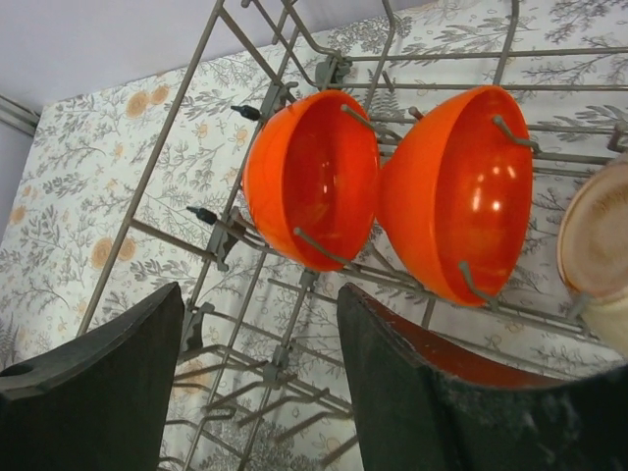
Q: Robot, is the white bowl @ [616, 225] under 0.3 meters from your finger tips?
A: Yes
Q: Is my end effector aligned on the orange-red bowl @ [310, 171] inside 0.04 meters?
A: No
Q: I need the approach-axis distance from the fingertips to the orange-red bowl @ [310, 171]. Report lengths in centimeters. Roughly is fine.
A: The orange-red bowl @ [310, 171]: 14 centimeters.
